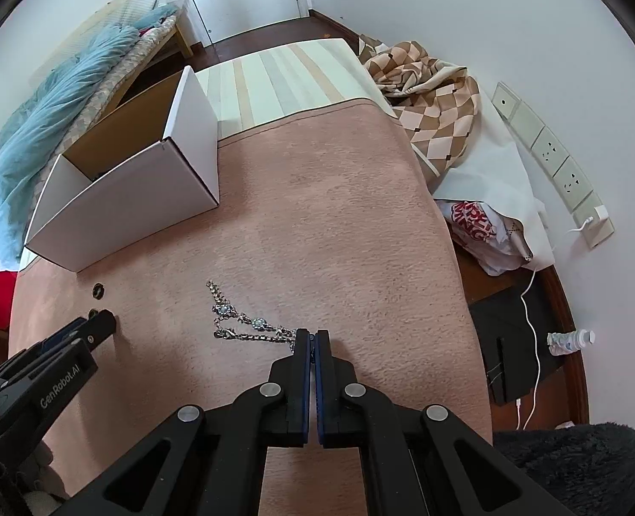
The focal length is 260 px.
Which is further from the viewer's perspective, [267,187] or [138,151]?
[138,151]

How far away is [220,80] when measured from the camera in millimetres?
273

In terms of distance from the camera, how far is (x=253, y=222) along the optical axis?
16.8cm

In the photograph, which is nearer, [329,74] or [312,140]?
[312,140]

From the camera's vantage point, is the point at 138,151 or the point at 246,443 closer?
the point at 246,443

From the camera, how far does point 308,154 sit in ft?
0.612

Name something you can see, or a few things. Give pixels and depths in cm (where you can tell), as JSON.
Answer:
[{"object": "checked cloth", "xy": [433, 95], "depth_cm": 52.4}, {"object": "pink mat", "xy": [335, 219], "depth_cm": 16.1}, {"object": "silver jewelled chain", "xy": [245, 321]}, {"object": "plastic bag", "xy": [480, 232], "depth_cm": 44.1}]

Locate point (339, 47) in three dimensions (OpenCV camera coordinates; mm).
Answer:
(33, -295, 280)

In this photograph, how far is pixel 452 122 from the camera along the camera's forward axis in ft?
1.595

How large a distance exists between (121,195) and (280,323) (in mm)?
131

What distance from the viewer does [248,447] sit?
0.168ft

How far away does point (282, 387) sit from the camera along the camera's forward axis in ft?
0.252

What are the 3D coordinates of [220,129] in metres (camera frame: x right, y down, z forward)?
(-0.092, -0.124, 0.219)

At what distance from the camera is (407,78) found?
0.534 meters

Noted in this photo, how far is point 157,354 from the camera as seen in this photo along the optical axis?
13.9 centimetres

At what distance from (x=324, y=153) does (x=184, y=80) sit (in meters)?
0.126

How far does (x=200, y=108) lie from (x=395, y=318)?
0.692ft

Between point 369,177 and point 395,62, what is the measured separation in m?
0.606
